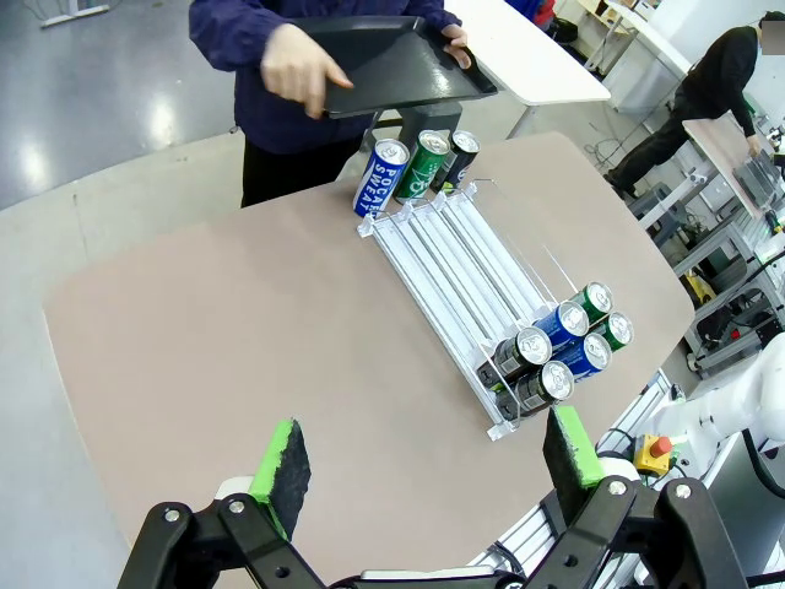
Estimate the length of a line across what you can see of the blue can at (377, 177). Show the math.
Actual size ≈ 4.9 cm
Edges: (365, 172), (395, 185)
Size in the image = √((395 − 365)² + (185 − 172)²) = 33 px
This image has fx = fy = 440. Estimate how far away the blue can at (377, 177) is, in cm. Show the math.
Depth = focal length × actual size ÷ size in the image = 440 × 4.9 ÷ 33 = 65.3 cm
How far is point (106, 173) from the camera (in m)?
1.512
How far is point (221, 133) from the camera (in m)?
1.809
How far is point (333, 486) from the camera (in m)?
0.501
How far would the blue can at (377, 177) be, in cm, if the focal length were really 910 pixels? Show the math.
Depth = focal length × actual size ÷ size in the image = 910 × 4.9 ÷ 33 = 135.1 cm
